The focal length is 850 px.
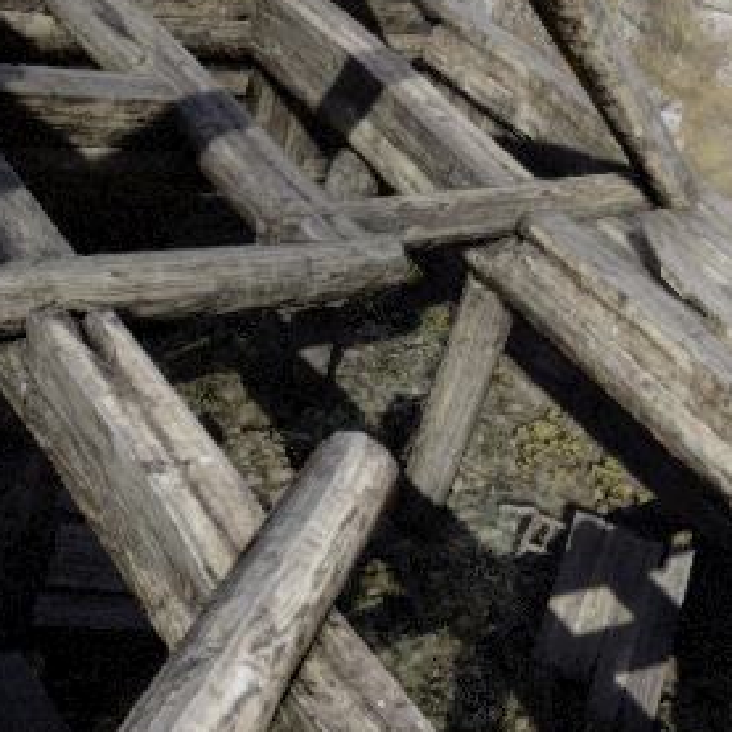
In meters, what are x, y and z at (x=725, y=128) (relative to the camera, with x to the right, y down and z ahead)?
(6.79, -4.42, 15.82)

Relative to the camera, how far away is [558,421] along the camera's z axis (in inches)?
440

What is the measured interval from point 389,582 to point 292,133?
19.1ft

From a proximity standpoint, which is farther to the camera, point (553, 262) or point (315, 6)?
point (315, 6)

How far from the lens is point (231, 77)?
10.6 meters

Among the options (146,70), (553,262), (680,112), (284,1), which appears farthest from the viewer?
(680,112)

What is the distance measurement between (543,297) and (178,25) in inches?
198

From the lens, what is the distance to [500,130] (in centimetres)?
1100

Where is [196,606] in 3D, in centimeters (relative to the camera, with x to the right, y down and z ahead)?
(-75, 112, 397)

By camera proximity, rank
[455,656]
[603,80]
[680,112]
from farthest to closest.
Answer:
[680,112] > [455,656] > [603,80]

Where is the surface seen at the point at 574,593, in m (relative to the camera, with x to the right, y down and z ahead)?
(2.36, 2.57, 9.06)

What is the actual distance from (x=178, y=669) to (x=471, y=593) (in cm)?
690

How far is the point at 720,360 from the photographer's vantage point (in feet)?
20.0

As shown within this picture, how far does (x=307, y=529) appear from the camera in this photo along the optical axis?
362 cm

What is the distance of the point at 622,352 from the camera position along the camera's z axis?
22.0 ft

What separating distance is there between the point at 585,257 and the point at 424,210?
134cm

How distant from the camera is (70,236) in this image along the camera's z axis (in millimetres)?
10956

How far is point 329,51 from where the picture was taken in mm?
9147

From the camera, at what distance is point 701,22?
14033 millimetres

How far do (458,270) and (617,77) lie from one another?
5574 millimetres

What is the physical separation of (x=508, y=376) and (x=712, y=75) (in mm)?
7340

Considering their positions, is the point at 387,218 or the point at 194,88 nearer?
the point at 387,218
